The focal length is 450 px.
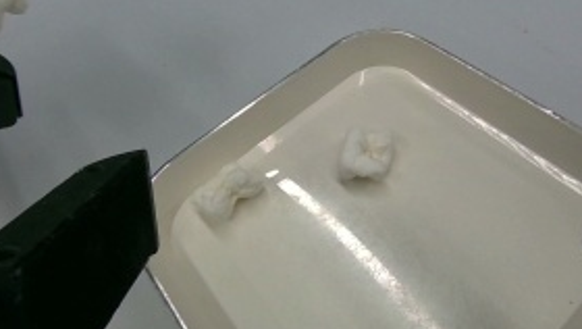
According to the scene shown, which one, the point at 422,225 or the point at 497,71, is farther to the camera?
the point at 497,71

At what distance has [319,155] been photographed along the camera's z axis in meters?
0.195

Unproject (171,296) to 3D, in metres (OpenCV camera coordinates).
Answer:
(-0.041, 0.045, 0.163)

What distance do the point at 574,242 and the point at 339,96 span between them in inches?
4.45

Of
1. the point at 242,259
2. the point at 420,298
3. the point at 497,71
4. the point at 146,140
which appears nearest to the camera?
the point at 420,298

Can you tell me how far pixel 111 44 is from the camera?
0.911 feet

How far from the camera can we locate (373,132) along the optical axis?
18.0cm

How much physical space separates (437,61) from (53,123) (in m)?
0.199

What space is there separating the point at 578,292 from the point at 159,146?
182 mm

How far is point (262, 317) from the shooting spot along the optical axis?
0.532 feet

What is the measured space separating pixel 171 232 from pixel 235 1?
0.156 m

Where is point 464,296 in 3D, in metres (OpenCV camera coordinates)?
(0.058, 0.044, 0.149)

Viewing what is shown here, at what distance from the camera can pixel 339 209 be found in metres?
0.178

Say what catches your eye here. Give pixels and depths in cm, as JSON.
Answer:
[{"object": "tray", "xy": [468, 71], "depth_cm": 18.2}]

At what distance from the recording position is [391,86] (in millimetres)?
207

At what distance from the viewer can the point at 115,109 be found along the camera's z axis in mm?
243

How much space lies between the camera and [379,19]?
0.239 m

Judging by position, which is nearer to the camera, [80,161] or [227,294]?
[227,294]
